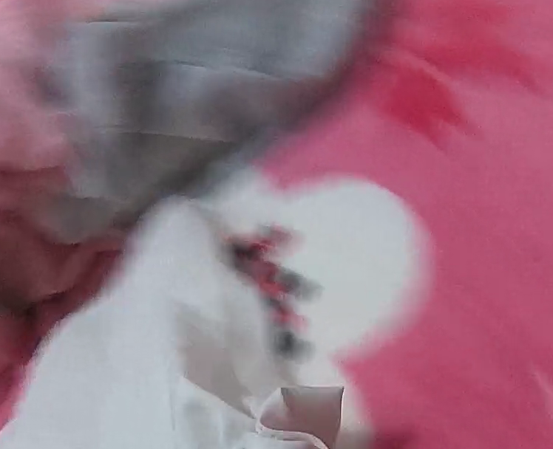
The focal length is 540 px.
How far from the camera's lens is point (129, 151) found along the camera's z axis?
0.296 m

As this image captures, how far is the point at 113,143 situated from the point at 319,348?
0.518 ft

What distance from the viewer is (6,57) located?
0.271 metres

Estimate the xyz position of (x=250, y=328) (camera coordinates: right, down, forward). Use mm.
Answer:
(-12, 47, 248)

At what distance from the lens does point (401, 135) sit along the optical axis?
26.6 centimetres

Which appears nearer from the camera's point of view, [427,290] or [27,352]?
[427,290]

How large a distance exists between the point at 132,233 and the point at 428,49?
22.1 centimetres

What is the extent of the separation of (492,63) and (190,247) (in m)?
0.181

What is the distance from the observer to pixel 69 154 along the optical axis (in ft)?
0.960

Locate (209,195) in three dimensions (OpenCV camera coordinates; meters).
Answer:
(-0.041, -0.019, 0.340)

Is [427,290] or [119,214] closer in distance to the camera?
[427,290]

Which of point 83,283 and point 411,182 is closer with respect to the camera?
point 411,182

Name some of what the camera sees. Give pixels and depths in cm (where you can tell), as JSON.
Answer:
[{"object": "quilt", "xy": [124, 73], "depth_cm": 27.4}, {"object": "white garment", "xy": [298, 427]}, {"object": "cloth", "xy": [124, 417]}]

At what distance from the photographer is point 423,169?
246mm

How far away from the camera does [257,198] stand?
1.017 feet

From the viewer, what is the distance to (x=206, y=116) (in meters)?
0.298

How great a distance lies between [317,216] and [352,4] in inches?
5.05

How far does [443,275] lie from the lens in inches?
8.23
